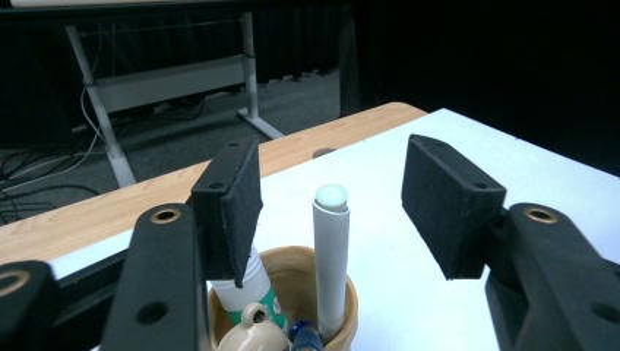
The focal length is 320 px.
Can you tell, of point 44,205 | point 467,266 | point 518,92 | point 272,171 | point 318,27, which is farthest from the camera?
point 318,27

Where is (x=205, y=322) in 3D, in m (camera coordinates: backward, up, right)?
(-0.054, -0.025, -0.018)

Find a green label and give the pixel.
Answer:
(274, 309)

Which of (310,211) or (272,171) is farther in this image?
(272,171)

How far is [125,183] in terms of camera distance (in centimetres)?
138.0

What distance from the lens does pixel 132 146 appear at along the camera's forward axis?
5.439 feet

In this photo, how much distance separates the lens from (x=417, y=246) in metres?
0.293

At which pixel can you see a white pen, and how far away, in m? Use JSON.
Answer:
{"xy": [332, 256], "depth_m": 0.114}

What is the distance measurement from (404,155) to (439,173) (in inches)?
13.55

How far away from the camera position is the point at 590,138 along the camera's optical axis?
0.690 metres

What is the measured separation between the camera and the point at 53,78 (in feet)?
4.431

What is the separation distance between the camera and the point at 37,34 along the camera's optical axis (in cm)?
124.1

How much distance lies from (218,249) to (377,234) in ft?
0.792

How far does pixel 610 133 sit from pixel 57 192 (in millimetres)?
1863

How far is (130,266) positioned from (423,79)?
46.64 inches

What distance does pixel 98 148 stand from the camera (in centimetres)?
161.8

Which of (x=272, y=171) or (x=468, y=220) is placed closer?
(x=468, y=220)

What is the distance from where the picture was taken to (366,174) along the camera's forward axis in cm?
38.4

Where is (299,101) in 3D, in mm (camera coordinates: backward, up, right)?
(-2152, 503, -74)
